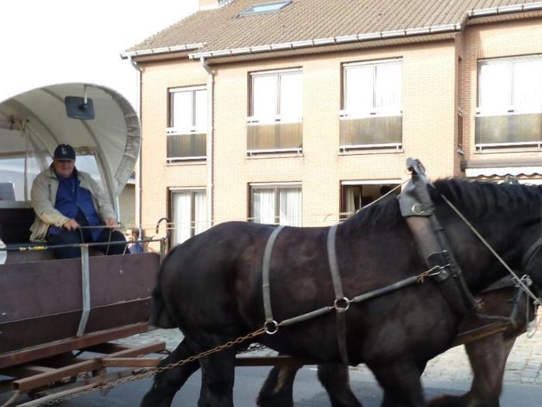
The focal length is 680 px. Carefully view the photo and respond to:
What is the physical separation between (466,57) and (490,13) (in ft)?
3.53

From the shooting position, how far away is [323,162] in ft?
55.2

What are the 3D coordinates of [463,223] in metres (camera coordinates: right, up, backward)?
(1.11, -0.12, -3.86)

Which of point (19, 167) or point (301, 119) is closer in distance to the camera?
point (19, 167)

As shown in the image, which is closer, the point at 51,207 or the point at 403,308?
the point at 403,308

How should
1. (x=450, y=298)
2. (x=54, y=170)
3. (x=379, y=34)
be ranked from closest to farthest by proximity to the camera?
1. (x=450, y=298)
2. (x=54, y=170)
3. (x=379, y=34)

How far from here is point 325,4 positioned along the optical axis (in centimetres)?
1931

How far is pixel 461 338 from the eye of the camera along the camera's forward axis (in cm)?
413

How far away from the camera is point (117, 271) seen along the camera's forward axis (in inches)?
224

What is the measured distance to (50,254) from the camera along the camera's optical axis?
19.5ft

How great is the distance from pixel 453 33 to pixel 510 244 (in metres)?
12.4

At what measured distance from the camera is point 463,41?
52.1 feet

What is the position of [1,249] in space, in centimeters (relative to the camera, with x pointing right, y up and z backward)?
(-194, -33, -491)

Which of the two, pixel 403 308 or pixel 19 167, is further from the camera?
pixel 19 167

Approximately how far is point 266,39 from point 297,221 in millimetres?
4664

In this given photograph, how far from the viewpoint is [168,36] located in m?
20.0

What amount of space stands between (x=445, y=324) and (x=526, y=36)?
13367 millimetres

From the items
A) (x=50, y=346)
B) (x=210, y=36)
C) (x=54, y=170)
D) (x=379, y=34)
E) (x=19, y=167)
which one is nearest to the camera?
(x=50, y=346)

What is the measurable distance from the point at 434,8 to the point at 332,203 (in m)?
5.22

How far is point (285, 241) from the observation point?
4194 mm

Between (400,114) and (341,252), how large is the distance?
12.6m

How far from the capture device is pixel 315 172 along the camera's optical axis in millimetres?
16902

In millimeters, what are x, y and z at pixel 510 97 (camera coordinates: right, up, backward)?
(5511, 2422, -15640)
